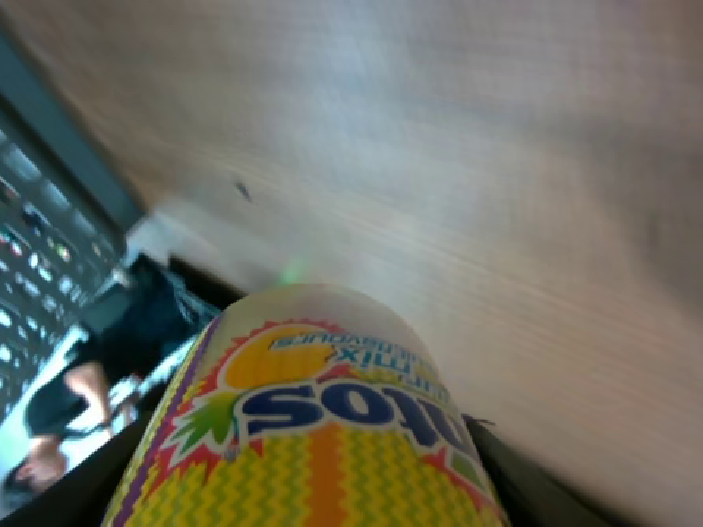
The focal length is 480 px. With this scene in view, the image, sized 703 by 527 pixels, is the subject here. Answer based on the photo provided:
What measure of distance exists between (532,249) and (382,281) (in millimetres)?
97

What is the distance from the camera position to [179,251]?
1.565 ft

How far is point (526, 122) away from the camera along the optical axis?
0.412 ft

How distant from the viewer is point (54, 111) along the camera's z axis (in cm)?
33.5

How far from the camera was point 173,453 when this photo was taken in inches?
2.36

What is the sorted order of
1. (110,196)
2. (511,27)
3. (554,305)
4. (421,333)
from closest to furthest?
(511,27), (554,305), (421,333), (110,196)

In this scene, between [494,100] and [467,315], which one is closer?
[494,100]

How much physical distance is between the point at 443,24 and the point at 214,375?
98 millimetres

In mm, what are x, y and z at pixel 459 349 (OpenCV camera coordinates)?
(56, 45, 258)

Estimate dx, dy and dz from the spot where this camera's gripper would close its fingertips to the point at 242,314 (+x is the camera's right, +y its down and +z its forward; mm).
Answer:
(-14, -24, 2)

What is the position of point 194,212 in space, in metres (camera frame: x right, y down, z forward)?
(-0.119, -0.038, 0.349)

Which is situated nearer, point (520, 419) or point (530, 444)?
point (520, 419)

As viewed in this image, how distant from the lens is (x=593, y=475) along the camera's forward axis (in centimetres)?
28.3

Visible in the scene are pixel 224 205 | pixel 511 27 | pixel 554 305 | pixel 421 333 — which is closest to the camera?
pixel 511 27

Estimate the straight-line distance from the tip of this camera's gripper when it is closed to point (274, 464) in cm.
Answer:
4.0

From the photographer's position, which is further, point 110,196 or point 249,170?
point 110,196

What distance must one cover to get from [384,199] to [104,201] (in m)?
0.310

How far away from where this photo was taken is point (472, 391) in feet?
0.965

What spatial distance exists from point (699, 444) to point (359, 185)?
0.544 feet

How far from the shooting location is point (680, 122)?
105 mm

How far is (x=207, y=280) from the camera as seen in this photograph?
50.1 centimetres

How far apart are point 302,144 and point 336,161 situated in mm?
16

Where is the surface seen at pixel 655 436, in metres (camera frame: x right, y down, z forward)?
(0.127, 0.073, 0.211)

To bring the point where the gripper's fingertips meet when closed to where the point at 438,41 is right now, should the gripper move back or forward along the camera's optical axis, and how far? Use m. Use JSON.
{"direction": "forward", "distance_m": 0.027}

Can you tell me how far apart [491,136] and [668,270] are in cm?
6.0

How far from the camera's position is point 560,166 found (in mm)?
130

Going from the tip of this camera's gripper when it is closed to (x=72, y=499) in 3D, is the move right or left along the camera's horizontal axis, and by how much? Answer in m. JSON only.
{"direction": "left", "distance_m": 0.027}
